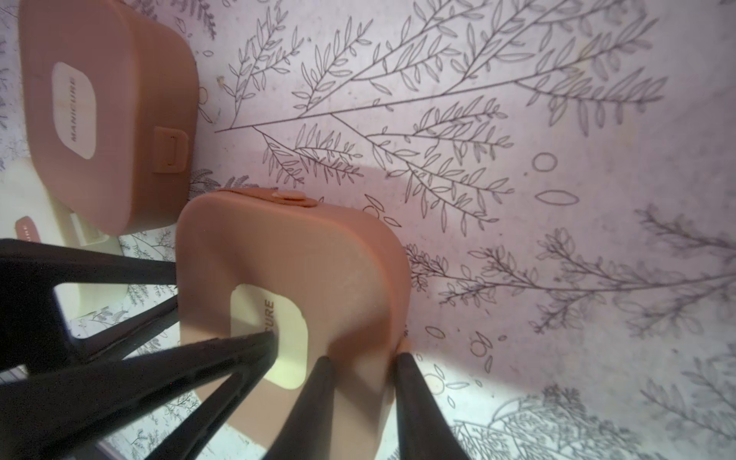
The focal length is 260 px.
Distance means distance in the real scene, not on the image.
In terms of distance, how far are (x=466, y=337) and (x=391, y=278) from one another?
0.144 ft

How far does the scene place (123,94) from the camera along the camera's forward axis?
11.5cm

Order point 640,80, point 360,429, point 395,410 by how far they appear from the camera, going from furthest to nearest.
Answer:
point 395,410 → point 360,429 → point 640,80

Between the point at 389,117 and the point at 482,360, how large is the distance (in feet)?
0.314

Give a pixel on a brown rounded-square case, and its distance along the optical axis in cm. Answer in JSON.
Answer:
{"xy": [107, 119], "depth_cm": 12.3}

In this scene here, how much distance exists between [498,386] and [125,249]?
246 mm

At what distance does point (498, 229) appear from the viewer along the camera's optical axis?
91 millimetres

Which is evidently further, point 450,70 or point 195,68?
point 195,68

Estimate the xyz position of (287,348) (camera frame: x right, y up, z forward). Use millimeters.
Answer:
(-30, -44, 101)

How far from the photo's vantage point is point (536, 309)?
0.091 m

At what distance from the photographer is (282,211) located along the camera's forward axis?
0.295ft

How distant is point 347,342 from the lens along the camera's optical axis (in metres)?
0.090

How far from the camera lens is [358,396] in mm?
93

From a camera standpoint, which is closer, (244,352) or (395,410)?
(244,352)

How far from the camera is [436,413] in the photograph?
68 mm

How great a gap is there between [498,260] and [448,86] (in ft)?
0.197

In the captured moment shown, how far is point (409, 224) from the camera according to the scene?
0.103 meters

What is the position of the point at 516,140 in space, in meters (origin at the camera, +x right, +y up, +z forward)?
(0.050, 0.026, 0.085)
